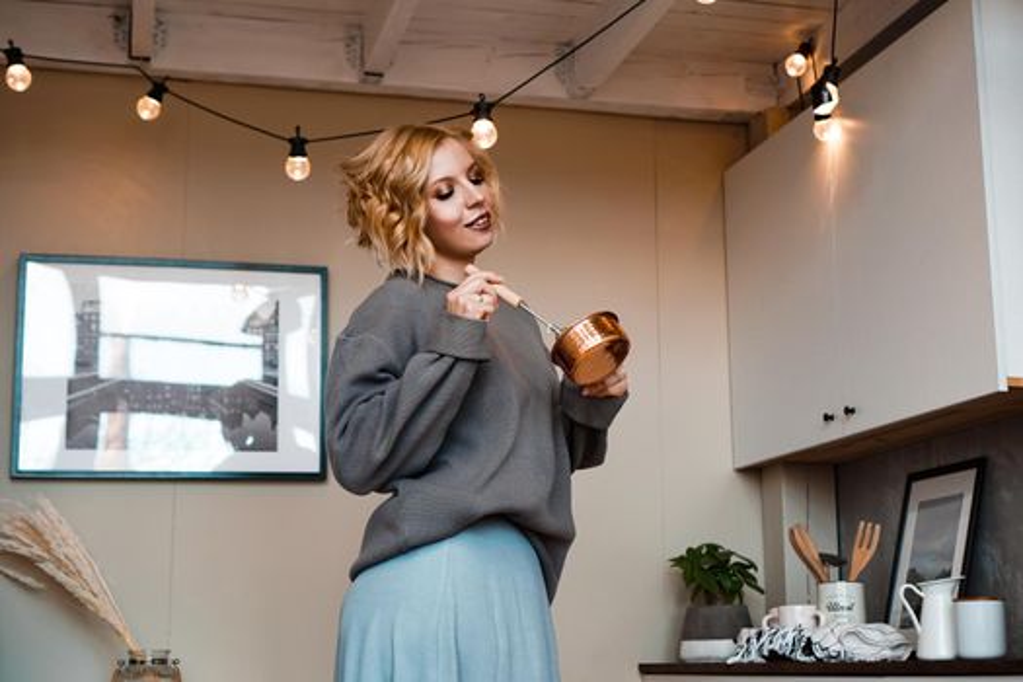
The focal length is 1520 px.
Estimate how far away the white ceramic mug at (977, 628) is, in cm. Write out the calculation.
Opposite edges: (980, 597), (980, 659)
Real span ≈ 12.0 cm
Span in the image = 659 − 597 = 62 px
Depth = focal length × real span ÷ span in the image = 1520 × 12.0 ÷ 62 = 294.2 cm
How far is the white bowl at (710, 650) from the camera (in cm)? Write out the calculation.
Opposite edges: (678, 651), (735, 650)
Real span ≈ 14.4 cm
Span in the image = √((735 − 678)² + (651 − 650)²) = 57 px
Depth = focal length × real span ÷ span in the image = 1520 × 14.4 ÷ 57 = 384.0 cm
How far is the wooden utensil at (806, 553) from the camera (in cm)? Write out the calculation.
Opposite edges: (792, 525), (825, 582)
Real span ≈ 16.0 cm
Span in the image = √((825 − 792)² + (582 − 525)²) = 66 px
Depth = focal length × real span ÷ span in the image = 1520 × 16.0 ÷ 66 = 368.5 cm
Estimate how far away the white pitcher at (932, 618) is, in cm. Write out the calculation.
Opposite edges: (928, 580), (928, 660)
Real span ≈ 15.9 cm
Span in the image = 660 − 580 = 80 px
Depth = focal length × real span ÷ span in the image = 1520 × 15.9 ÷ 80 = 302.1 cm
